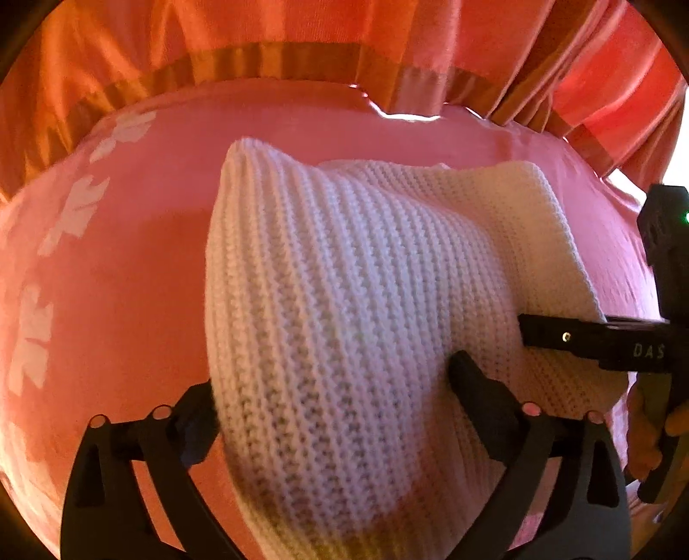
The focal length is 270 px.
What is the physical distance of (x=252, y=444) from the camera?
6.8cm

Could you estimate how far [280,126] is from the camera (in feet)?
0.794

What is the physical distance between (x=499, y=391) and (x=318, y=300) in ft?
0.234

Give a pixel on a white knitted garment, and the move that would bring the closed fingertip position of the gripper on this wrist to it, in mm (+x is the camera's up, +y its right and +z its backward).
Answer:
(344, 301), offset (31, 1, 41)

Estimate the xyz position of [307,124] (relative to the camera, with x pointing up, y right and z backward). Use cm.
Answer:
(18.2, -4.0, -24.9)

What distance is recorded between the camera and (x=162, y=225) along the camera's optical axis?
0.556ft

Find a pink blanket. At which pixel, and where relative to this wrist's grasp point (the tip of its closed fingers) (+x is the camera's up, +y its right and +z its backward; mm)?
[129,258], offset (59, -164, -23)

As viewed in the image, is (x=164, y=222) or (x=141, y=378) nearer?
(x=141, y=378)

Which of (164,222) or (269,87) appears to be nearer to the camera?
(164,222)

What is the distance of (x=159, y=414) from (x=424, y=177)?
0.619ft

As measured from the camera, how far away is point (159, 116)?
0.768ft

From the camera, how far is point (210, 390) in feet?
0.271

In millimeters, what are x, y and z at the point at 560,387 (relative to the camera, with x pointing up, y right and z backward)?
(-56, 124, -105)

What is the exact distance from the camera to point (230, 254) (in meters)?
0.089

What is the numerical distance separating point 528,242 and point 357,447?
150 mm

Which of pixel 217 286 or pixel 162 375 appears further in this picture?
pixel 162 375

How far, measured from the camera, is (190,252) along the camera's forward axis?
0.539 feet

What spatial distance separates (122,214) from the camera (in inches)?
6.58

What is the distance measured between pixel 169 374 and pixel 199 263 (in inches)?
3.05
